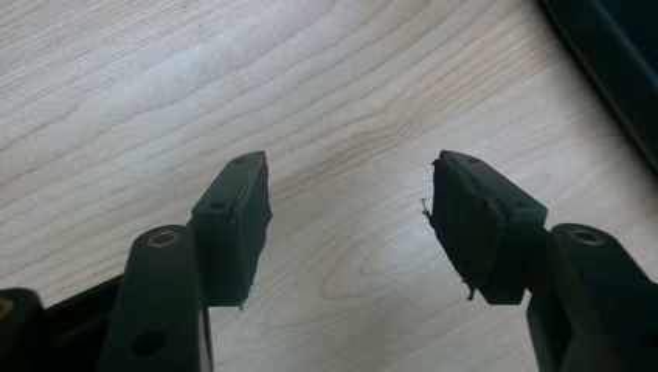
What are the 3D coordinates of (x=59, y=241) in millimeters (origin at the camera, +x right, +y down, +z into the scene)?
(-124, 25, 153)

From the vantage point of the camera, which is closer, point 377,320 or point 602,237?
point 602,237

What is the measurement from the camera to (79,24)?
15.3 centimetres

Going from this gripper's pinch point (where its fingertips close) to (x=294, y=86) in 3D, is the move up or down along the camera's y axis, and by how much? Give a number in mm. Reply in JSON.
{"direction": "up", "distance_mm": 49}

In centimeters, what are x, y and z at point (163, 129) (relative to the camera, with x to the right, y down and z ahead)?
(-7.7, -2.6, 15.6)

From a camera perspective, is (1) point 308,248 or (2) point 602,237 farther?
(1) point 308,248

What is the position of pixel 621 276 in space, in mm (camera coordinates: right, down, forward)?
(53, 17, 61)

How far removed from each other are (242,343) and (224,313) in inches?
0.65

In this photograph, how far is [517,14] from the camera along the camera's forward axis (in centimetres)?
16.6

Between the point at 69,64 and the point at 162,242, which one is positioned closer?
the point at 162,242

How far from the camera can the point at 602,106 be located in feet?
0.553

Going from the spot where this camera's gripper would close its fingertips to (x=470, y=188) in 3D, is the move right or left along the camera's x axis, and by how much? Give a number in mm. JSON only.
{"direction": "right", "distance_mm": 28}

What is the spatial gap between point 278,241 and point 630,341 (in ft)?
0.424

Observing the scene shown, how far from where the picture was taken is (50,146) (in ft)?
0.500

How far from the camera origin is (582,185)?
0.168 meters

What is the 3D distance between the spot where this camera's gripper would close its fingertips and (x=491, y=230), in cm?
4.4

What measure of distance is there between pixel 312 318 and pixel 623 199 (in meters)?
0.167

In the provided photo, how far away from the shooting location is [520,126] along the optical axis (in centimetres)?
16.6

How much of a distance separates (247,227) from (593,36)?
0.175m

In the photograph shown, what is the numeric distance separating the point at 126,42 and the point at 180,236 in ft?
0.409

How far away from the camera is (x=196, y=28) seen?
6.15 inches

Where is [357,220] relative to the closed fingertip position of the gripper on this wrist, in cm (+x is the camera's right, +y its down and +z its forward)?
(0.4, 1.5, 5.0)

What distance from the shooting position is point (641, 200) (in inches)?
6.70

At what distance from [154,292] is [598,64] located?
19.9cm

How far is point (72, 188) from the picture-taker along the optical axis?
153mm
